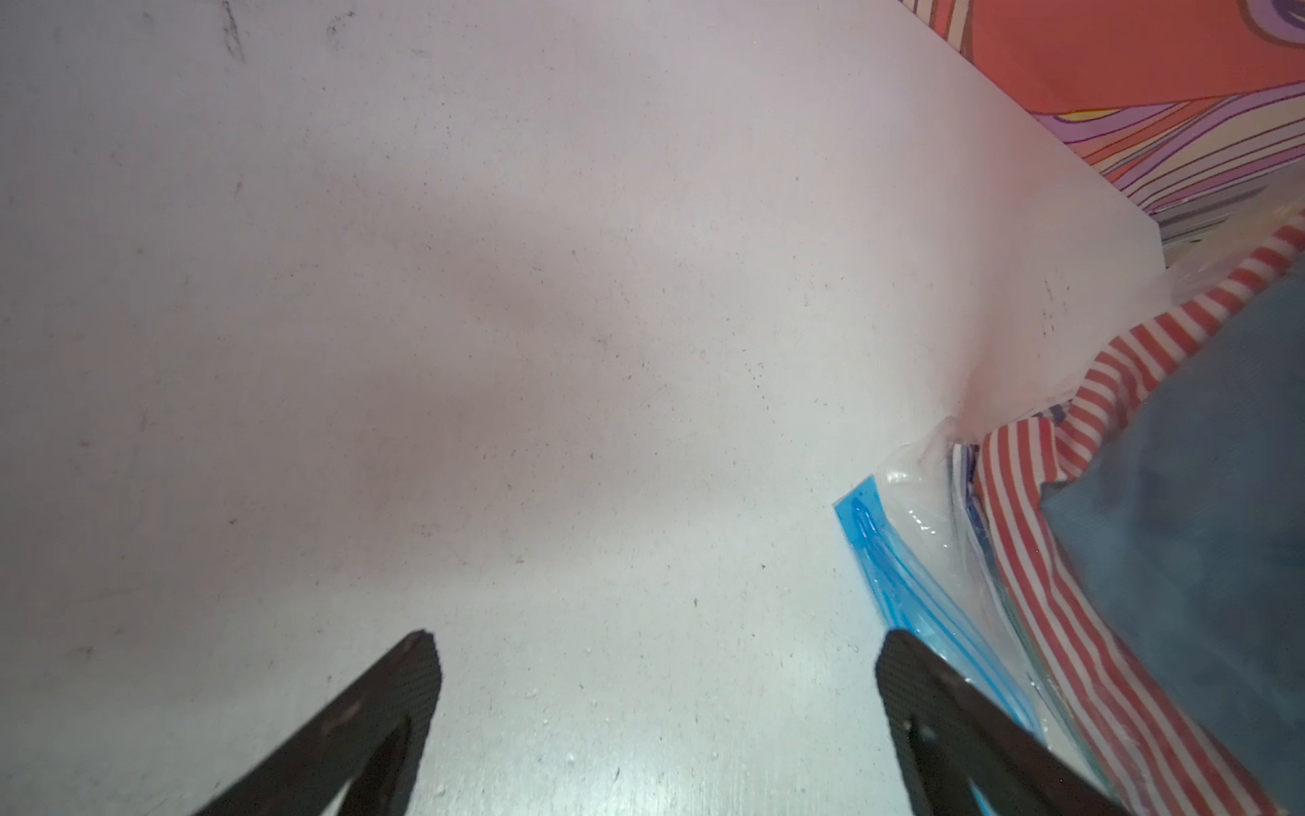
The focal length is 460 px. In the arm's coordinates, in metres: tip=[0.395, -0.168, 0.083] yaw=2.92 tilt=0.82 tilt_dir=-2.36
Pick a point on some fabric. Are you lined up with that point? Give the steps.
Fabric: pixel (1121, 726)
Going straight down, the gripper lands at: (554, 600)
Gap right in the image ≈ 0.269 m
Gap up in the image ≈ -0.073 m
Image right, in the arm's axes = (cos(yaw), sin(yaw)) = (cos(2.92), sin(2.92)) = (-0.976, 0.220)
Image up, in the arm's axes = (-sin(yaw), cos(yaw)) = (-0.220, -0.976)
Move = gap right × image right + gap up × image up = 0.269 × (-0.976, 0.220) + (-0.073) × (-0.220, -0.976) = (-0.246, 0.130) m
New position = tip + move = (0.395, -0.168) + (-0.246, 0.130) = (0.149, -0.038) m
Distance to move = √((-0.246)² + 0.130²) = 0.278 m
Lined up (within 0.02 m)? 0.278 ≥ 0.02, so no
